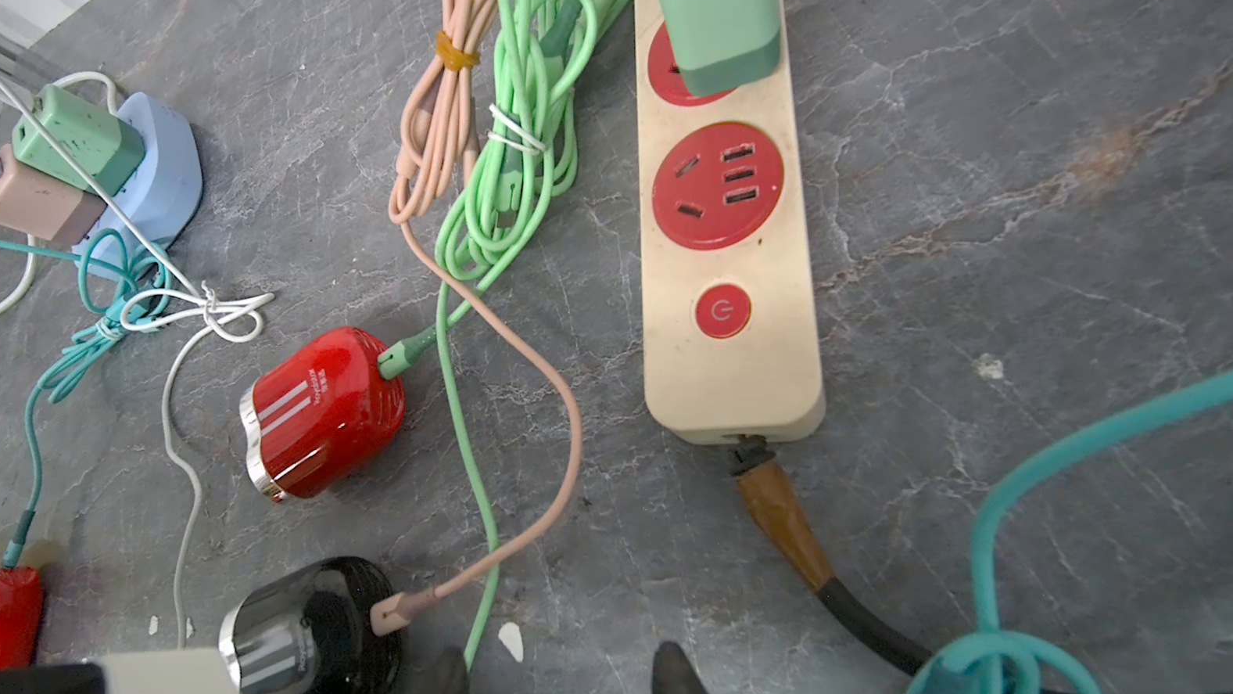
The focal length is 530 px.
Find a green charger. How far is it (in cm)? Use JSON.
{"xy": [98, 138], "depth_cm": 30.0}
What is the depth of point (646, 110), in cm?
16.7
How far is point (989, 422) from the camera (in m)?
0.137
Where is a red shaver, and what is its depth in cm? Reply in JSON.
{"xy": [322, 411], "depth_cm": 20.2}
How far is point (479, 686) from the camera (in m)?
0.187
